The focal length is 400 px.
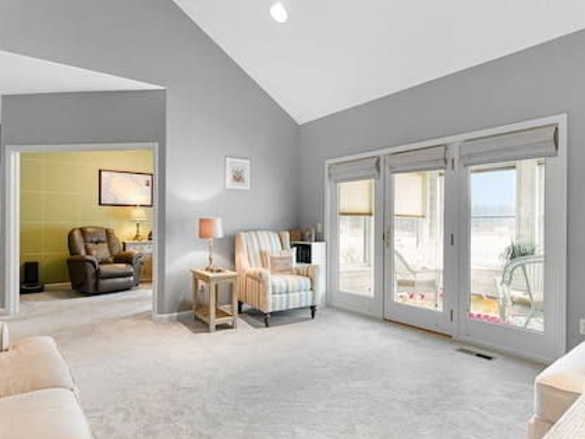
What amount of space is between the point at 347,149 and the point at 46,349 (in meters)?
3.82

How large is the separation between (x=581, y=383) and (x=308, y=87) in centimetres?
411

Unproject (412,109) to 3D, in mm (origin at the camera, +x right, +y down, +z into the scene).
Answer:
(1262, -1153, 4188)

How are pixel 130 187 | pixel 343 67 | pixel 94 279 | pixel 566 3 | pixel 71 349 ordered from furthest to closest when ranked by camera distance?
pixel 130 187
pixel 94 279
pixel 343 67
pixel 71 349
pixel 566 3

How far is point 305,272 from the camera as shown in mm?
4723

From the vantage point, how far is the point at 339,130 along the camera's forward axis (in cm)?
509

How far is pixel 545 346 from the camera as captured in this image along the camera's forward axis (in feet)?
10.5

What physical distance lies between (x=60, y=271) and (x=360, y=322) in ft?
17.0

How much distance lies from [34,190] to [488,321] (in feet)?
22.3

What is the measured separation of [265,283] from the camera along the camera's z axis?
4297mm

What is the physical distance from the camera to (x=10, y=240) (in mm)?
4652

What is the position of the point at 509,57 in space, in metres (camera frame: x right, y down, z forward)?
(1.83, -1.37, 3.38)

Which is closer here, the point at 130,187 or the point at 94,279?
the point at 94,279

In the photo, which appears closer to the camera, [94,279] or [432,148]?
[432,148]

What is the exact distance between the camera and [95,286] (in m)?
5.91

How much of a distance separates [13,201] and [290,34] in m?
3.69

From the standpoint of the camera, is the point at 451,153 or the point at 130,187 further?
the point at 130,187

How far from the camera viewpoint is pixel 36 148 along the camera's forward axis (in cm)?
461

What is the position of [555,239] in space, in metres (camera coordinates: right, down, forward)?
(2.07, 0.15, 3.15)

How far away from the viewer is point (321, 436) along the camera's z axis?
2.13 meters

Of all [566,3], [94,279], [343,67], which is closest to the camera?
[566,3]

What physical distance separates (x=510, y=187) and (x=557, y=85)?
86 centimetres

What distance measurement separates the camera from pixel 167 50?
4531 millimetres
